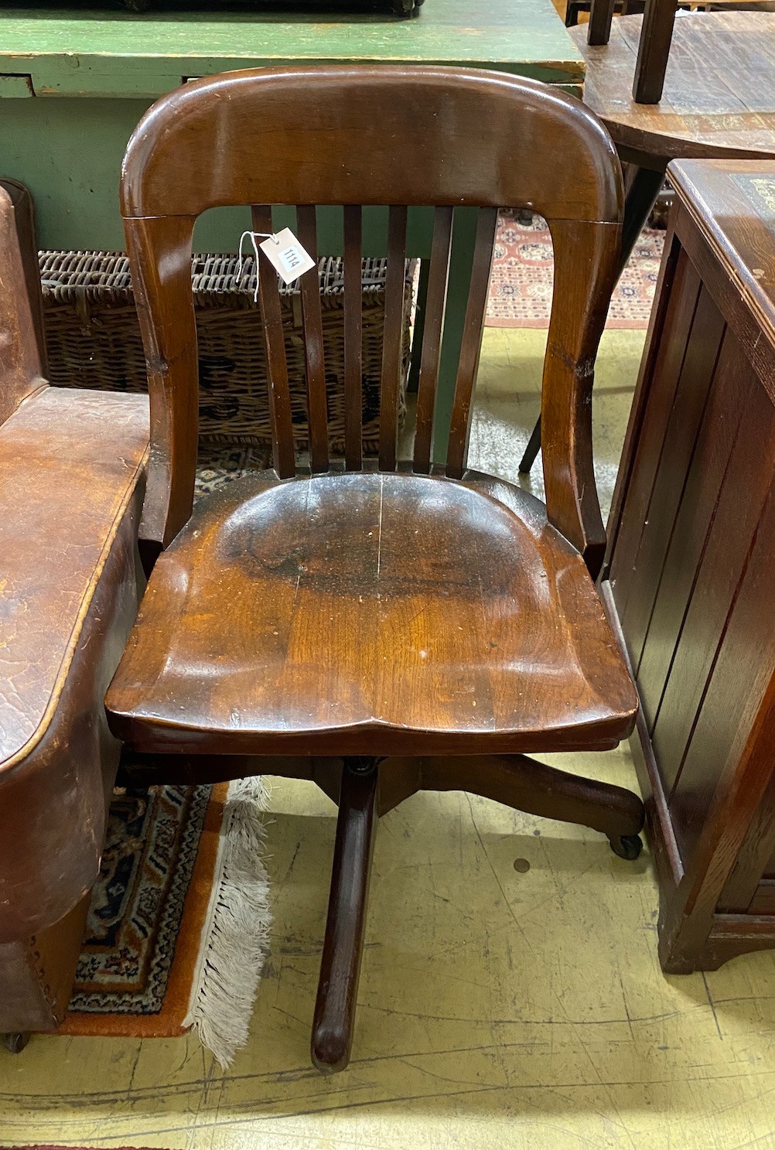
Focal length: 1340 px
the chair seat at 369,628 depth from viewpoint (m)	1.2
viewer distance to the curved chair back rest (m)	1.2
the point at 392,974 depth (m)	1.4
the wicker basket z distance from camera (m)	1.9
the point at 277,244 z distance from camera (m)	1.2
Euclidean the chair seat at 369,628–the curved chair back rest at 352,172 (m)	0.4
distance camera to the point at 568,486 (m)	1.2
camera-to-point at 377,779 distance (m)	1.4
